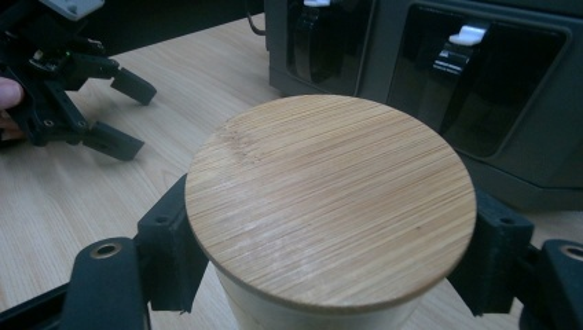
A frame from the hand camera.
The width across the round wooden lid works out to 0.06 m.
